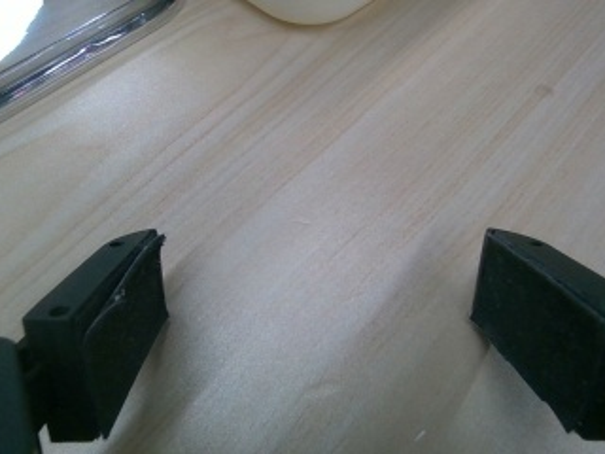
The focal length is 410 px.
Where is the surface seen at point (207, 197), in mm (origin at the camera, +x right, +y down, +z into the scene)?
(-28, -9, 119)

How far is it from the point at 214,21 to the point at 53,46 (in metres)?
0.060

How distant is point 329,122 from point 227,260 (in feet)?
0.190

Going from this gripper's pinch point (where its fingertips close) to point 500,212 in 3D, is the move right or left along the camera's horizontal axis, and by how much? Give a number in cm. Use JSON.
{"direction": "right", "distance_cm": 5.4}

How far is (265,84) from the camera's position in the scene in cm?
14.2

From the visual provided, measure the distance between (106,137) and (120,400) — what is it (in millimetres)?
89

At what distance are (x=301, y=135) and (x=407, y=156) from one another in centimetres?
3.4

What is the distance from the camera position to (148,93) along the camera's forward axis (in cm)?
13.7

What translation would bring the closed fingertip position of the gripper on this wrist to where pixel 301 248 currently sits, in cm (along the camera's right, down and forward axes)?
(-0.4, -0.2, -0.1)

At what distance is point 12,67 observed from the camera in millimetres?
139

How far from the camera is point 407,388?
0.321 feet

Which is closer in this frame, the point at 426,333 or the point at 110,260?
the point at 110,260

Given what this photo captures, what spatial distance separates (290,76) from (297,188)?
0.154ft

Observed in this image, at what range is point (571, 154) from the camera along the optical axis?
0.440 feet

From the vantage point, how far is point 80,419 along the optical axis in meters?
0.060

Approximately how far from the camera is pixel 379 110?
139mm

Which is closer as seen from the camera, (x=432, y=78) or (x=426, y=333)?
(x=426, y=333)

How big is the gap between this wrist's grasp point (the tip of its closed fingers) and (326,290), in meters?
0.011

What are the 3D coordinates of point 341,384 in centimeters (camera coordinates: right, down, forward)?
(0.9, 3.7, 9.7)

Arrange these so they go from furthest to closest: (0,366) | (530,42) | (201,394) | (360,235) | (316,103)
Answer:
(530,42) → (316,103) → (360,235) → (201,394) → (0,366)

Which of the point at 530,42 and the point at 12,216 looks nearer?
the point at 12,216

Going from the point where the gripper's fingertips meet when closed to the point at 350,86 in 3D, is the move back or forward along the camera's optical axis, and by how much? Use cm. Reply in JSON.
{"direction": "forward", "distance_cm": 3.0}

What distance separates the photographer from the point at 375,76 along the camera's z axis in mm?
147

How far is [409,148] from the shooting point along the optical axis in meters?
0.132

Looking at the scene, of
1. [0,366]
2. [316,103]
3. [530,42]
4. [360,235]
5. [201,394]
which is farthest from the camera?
[530,42]

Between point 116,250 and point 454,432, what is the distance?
3.27 inches

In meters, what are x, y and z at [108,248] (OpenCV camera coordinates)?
(-0.038, 0.004, 0.078)
